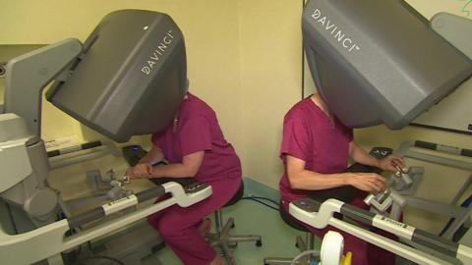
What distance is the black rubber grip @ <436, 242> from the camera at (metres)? roughly 1.370 m
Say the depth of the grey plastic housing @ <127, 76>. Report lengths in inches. roughly 64.0 in
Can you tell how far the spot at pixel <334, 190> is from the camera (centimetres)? roughly 199.8 cm
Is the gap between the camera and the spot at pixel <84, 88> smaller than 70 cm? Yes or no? no
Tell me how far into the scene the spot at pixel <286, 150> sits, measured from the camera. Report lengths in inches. roughly 78.5 in
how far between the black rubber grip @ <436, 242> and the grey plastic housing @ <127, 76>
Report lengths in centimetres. roughly 135.7 cm
